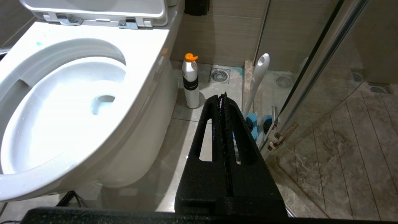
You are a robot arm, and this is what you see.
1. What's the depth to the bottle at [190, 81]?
29.0 inches.
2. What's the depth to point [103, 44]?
21.4 inches.
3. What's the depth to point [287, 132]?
16.6 inches.
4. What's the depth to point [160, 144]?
30.3 inches.
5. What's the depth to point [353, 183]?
26.4 inches.
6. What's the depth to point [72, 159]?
13.2 inches.
